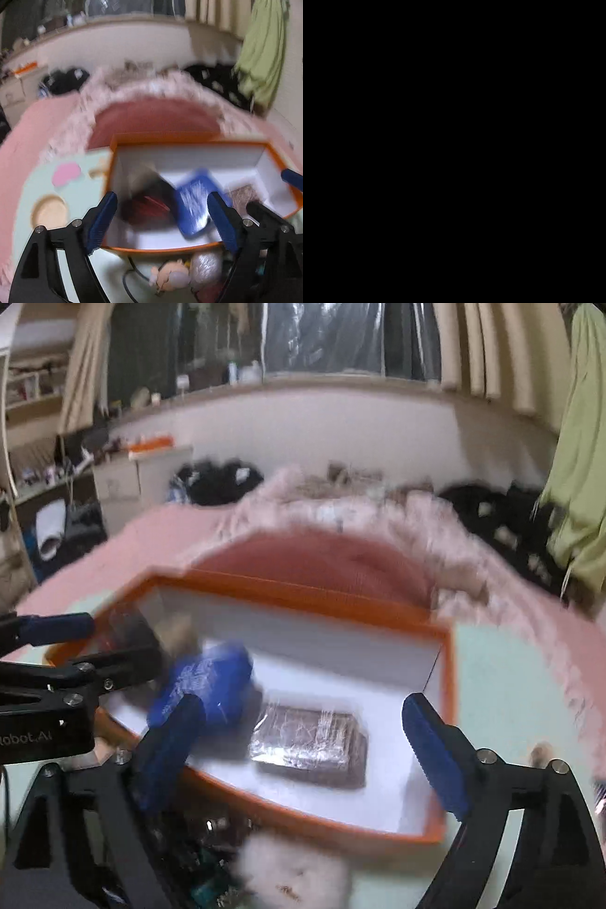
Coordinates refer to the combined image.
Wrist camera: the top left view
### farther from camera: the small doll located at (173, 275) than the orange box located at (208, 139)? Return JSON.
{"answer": false}

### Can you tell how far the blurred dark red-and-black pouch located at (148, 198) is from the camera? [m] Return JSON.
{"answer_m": 0.149}

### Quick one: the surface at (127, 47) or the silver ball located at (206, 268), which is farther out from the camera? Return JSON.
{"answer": "surface at (127, 47)"}

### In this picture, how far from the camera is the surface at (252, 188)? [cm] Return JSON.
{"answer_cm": 16.5}

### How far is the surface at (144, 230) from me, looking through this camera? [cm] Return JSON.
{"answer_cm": 15.0}

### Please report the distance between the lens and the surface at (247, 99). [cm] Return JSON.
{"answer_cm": 83.5}

